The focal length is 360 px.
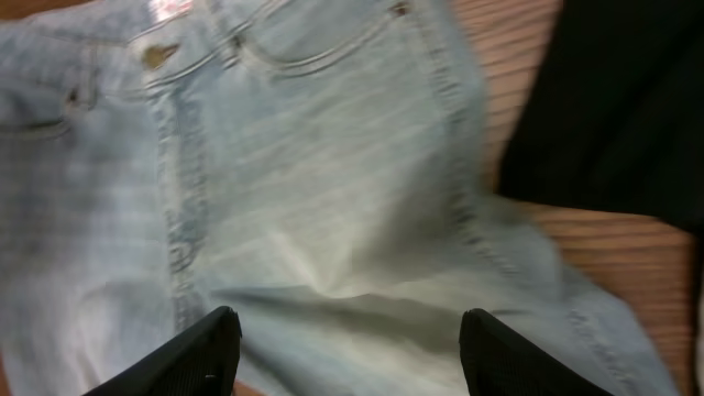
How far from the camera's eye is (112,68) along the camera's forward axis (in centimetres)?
28.9

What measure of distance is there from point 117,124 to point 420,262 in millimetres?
268

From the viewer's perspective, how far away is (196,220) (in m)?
0.29

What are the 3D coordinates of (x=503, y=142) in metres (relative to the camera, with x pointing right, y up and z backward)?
(0.096, 0.034, -0.221)

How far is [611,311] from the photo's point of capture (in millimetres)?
217

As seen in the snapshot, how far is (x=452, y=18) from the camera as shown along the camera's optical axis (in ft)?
0.72

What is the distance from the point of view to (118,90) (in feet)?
0.95

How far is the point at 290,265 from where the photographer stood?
0.885ft

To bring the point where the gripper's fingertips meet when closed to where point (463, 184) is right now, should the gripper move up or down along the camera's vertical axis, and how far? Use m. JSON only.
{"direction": "up", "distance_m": 0.043}

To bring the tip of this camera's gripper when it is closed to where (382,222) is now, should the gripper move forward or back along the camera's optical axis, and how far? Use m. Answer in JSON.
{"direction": "forward", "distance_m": 0.153}

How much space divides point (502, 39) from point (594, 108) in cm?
6.6

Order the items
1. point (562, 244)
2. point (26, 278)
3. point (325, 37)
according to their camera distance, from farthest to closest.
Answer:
point (26, 278) → point (325, 37) → point (562, 244)

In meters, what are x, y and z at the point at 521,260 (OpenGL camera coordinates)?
(0.110, -0.041, -0.227)

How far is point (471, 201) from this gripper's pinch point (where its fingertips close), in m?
0.16

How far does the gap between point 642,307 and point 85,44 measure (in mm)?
447

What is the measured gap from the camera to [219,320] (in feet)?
0.27

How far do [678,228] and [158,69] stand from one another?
36.6cm

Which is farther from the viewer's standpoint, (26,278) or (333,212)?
(26,278)

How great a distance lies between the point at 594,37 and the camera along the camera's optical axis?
19.4 cm

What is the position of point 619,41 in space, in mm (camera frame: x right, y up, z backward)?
(146, 84, -190)

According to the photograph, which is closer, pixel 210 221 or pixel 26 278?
pixel 210 221

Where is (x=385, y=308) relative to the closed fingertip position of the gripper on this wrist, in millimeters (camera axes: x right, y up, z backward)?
(26, -45, -160)

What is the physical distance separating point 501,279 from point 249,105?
0.21 meters

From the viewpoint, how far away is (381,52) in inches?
9.19

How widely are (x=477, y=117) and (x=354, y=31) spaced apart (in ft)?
0.32

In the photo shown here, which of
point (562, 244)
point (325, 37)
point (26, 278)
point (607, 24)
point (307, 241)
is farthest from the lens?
point (26, 278)

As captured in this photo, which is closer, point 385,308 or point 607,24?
point 607,24
